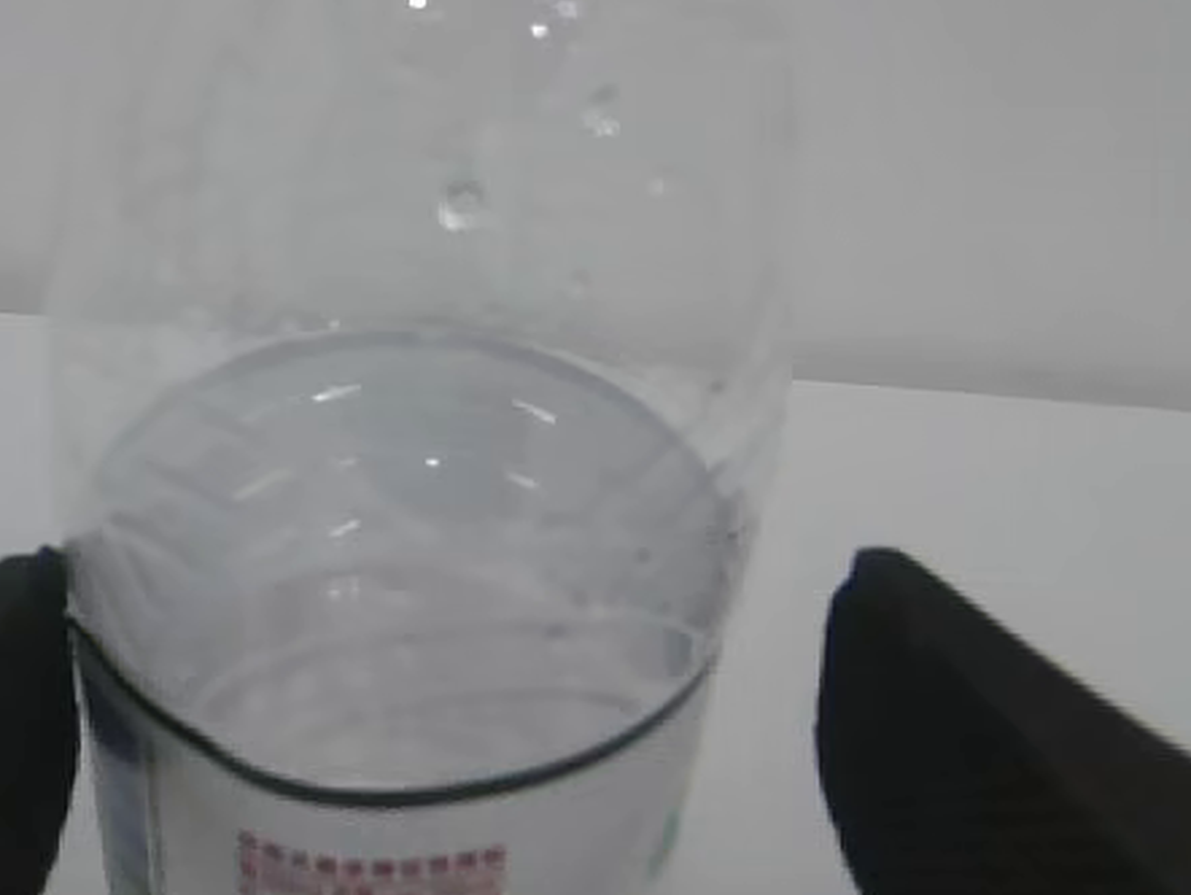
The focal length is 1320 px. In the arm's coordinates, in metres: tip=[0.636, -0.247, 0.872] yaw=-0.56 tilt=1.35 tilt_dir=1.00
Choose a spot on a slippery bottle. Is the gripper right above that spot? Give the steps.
Slippery bottle: at (410, 537)
Where the gripper would land: below the image
Error right in the image ≈ 0.003 m
Error up in the image ≈ 0.135 m
Image right, in the arm's axes = (cos(yaw), sin(yaw)) = (cos(-0.56), sin(-0.56)) = (0.847, -0.531)
Image up, in the arm's axes = (-sin(yaw), cos(yaw)) = (0.531, 0.847)
Move = error right × image right + error up × image up = 0.003 × (0.847, -0.531) + 0.135 × (0.531, 0.847) = (0.074, 0.113) m
Target = tip + move = (0.636, -0.247) + (0.074, 0.113) = (0.710, -0.134) m
Distance to move = √(0.074² + 0.113²) = 0.135 m
Lined up (within 0.02 m)? 0.135 ≥ 0.02, so no
